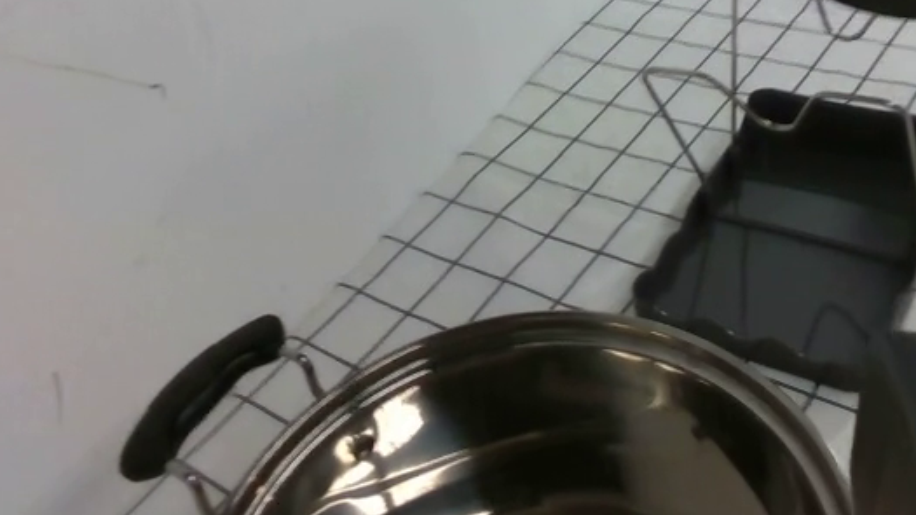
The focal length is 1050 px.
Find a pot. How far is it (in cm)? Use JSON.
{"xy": [524, 428], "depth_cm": 45.8}
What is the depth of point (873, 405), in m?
0.109
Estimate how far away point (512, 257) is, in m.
0.654
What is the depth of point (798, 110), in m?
0.697
